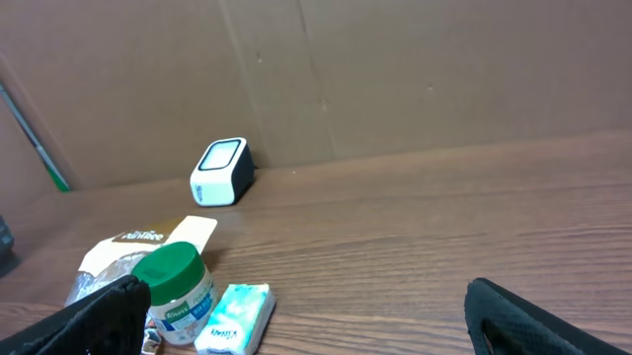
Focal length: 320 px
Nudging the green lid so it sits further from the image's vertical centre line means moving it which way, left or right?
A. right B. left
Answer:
B
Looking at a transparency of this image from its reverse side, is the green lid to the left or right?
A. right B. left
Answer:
A
